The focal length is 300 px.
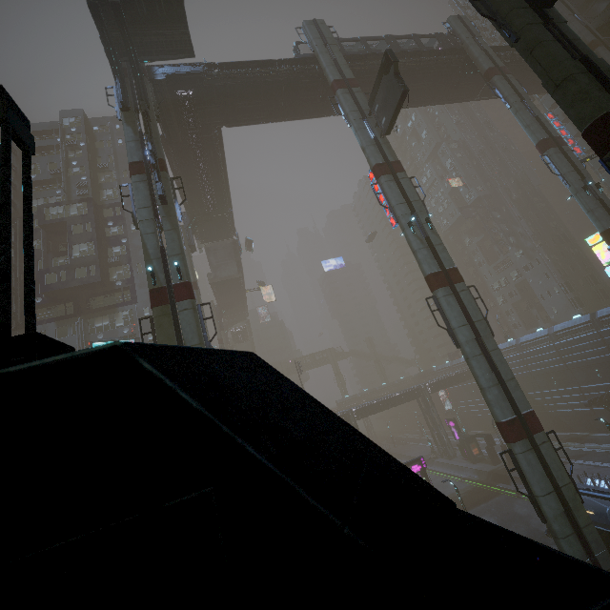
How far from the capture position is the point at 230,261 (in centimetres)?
4997

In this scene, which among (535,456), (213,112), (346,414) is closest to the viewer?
(535,456)

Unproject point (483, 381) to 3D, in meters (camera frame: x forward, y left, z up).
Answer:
(16.83, -9.86, -4.23)

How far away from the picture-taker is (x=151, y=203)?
18375 millimetres

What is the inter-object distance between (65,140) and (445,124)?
71284 mm

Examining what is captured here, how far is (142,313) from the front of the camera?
35.2 m

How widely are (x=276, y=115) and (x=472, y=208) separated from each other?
162 feet

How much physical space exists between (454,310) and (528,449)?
798 centimetres

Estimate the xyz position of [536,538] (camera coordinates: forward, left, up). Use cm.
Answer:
(2473, -1874, -1898)

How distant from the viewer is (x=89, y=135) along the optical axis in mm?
43094

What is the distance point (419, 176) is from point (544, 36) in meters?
76.5

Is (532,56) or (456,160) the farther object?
(456,160)

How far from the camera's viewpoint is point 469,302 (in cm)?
1850

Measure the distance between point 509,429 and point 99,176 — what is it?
5192 cm

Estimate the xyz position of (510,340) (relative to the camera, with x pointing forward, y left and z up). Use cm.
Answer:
(5081, -3422, -595)

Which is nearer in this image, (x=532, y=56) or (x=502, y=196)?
(x=532, y=56)

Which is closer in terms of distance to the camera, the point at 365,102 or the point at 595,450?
the point at 365,102

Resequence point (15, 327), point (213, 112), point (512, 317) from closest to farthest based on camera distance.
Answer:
1. point (213, 112)
2. point (15, 327)
3. point (512, 317)

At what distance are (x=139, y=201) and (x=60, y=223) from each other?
2721 cm

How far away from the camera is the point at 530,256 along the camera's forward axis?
186ft

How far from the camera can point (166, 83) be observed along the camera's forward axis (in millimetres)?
24188

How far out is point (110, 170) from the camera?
137 feet

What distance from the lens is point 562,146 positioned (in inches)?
994
